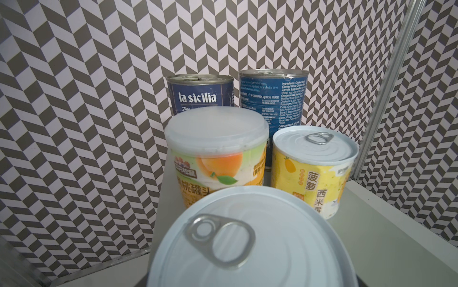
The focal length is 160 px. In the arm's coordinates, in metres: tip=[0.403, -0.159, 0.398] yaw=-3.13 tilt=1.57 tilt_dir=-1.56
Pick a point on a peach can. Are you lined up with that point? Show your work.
Peach can: pixel (217, 138)
Spot straight below the gripper: (246, 250)
Error right in the picture ≈ -0.016 m
Error up in the picture ≈ 0.030 m
Picture right, in the arm's axes = (cos(yaw), sin(yaw)) = (cos(-3.13), sin(-3.13)) = (-1.000, -0.012)
Picture up, in the arm's axes = (-sin(yaw), cos(yaw)) = (0.012, -1.000)
Move = error right × picture right + error up × picture up = -0.016 × (-1.000, -0.012) + 0.030 × (0.012, -1.000) = (0.016, -0.030) m
Goal = tip + move = (0.403, -0.159) + (0.016, -0.030) = (0.419, -0.189) m
Distance to move = √(0.016² + (-0.030)²) = 0.034 m
Lined up (within 0.02 m)? 0.034 ≥ 0.02, so no
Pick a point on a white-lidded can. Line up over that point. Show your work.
White-lidded can: pixel (250, 237)
Spot straight below the gripper: (246, 250)
Error right in the picture ≈ 0.003 m
Error up in the picture ≈ -0.012 m, ignoring height (the point only appears above the landing spot because of the viewpoint)
Picture right, in the arm's axes = (cos(yaw), sin(yaw)) = (cos(-3.13), sin(-3.13)) = (-1.000, -0.012)
Picture up, in the arm's axes = (-sin(yaw), cos(yaw)) = (0.012, -1.000)
Move = error right × picture right + error up × picture up = 0.003 × (-1.000, -0.012) + (-0.012) × (0.012, -1.000) = (-0.003, 0.012) m
Goal = tip + move = (0.403, -0.159) + (-0.003, 0.012) = (0.400, -0.147) m
Distance to move = √((-0.003)² + 0.012²) = 0.012 m
Already lined up (within 0.02 m)? 0.012 < 0.02, so yes
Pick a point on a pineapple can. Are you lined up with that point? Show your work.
Pineapple can: pixel (314, 156)
Spot straight below the gripper: (246, 250)
Error right in the picture ≈ 0.058 m
Error up in the picture ≈ 0.058 m
Picture right, in the arm's axes = (cos(yaw), sin(yaw)) = (cos(-3.13), sin(-3.13)) = (-1.000, -0.012)
Picture up, in the arm's axes = (-sin(yaw), cos(yaw)) = (0.012, -1.000)
Move = error right × picture right + error up × picture up = 0.058 × (-1.000, -0.012) + 0.058 × (0.012, -1.000) = (-0.057, -0.059) m
Goal = tip + move = (0.403, -0.159) + (-0.057, -0.059) = (0.346, -0.218) m
Distance to move = √((-0.057)² + (-0.059)²) = 0.082 m
Lined up (within 0.02 m)? 0.082 ≥ 0.02, so no
